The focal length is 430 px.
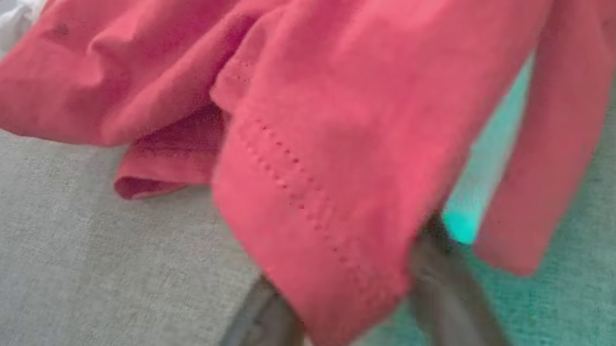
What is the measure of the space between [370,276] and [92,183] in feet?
0.58

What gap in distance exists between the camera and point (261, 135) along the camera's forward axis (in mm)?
90

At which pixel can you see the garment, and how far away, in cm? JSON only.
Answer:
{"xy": [361, 34], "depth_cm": 9.2}

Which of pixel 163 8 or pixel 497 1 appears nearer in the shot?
pixel 497 1

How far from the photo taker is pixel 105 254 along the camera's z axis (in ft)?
0.62

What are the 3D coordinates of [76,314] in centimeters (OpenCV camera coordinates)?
(-9.2, 5.7, 18.3)

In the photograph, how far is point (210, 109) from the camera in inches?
6.81

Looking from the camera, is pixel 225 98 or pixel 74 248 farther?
pixel 74 248

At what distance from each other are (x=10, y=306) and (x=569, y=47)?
237mm

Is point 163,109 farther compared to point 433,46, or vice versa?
point 163,109

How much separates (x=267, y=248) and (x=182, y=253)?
0.323ft

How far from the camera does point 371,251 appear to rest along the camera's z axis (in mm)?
80

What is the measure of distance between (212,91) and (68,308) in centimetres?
11.3

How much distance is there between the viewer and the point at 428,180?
3.10 inches

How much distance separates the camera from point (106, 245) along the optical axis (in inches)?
7.57

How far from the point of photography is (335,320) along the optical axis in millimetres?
78

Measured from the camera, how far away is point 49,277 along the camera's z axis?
200 millimetres

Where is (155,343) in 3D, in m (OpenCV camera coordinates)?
(-0.053, 0.060, 0.160)
